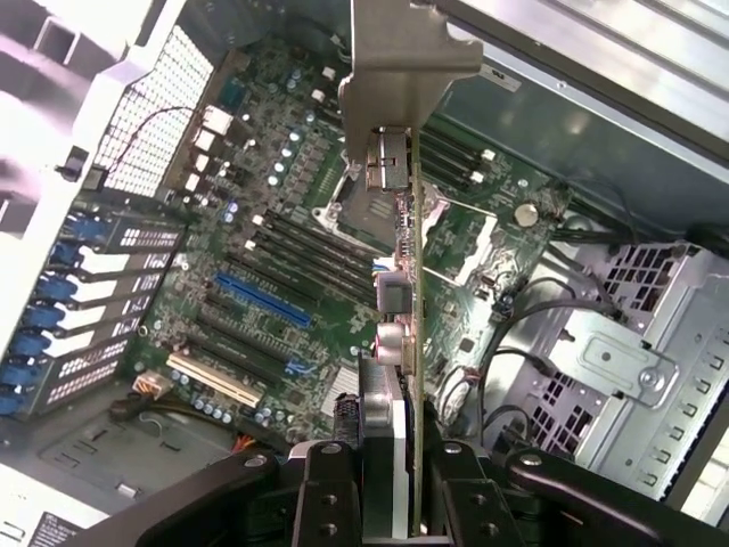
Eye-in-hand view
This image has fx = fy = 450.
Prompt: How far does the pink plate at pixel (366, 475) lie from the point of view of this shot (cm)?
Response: no pink plate in this image

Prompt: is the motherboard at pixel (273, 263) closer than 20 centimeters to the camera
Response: no

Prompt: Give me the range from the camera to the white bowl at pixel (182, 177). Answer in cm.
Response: no white bowl in view

